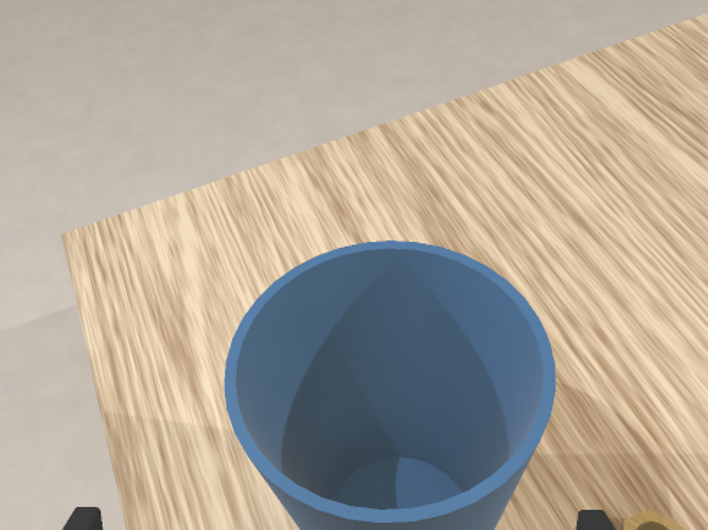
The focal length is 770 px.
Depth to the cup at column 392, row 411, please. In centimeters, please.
27.3 cm
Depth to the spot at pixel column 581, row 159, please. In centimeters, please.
39.4 cm
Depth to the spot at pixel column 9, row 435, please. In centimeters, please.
114.9 cm
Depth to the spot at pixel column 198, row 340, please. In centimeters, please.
34.0 cm
